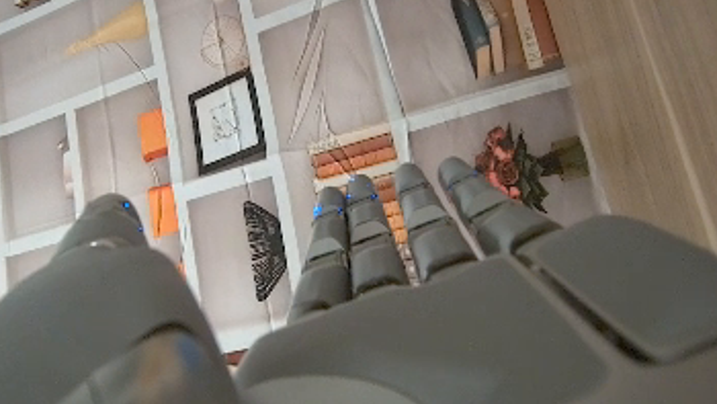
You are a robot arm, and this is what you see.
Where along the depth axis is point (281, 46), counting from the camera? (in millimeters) 568 millimeters
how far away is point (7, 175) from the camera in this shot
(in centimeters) 64.3 centimeters
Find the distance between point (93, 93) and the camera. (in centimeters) 62.2 centimeters
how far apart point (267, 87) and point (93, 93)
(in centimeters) 27.6 centimeters
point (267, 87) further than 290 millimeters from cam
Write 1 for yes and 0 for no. 1
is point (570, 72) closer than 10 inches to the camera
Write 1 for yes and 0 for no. 0
